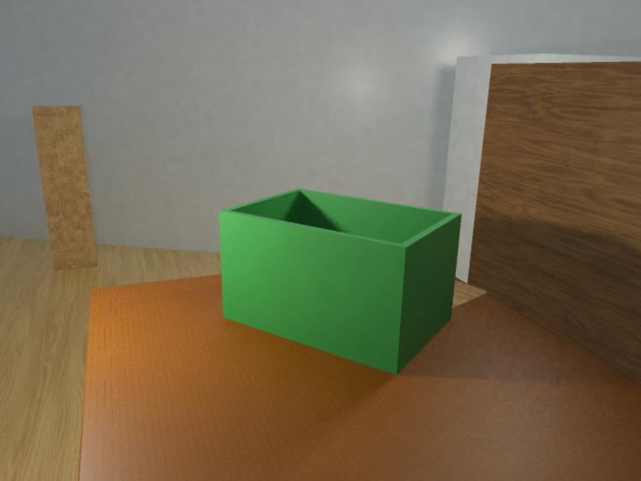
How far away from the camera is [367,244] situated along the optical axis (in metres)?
0.850

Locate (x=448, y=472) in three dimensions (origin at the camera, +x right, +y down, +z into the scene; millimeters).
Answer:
(159, 288, 668)

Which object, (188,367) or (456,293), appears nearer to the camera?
(188,367)

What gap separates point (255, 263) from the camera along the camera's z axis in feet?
3.250

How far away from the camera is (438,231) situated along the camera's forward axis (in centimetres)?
93.0

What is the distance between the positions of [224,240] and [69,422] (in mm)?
1536

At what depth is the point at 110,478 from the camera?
64.3 cm

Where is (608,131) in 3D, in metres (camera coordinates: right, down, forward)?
(0.588, -0.223, 1.105)

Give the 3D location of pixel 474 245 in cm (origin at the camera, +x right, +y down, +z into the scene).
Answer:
(44.5, 1.5, 155.6)

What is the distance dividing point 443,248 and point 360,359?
0.809 feet

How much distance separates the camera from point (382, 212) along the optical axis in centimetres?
110.1

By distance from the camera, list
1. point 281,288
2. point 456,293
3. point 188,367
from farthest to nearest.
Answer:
point 456,293 > point 281,288 > point 188,367

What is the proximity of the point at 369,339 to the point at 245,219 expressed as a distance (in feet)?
1.018

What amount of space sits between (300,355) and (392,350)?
16.5 cm

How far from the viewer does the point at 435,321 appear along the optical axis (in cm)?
100.6

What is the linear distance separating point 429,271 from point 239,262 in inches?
13.84

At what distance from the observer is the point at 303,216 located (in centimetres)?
121.2

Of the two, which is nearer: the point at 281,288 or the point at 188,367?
the point at 188,367

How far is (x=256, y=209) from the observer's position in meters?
1.082

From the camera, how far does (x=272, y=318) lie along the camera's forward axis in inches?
39.41

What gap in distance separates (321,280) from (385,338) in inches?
5.70

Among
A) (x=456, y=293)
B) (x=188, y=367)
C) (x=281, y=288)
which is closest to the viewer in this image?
(x=188, y=367)
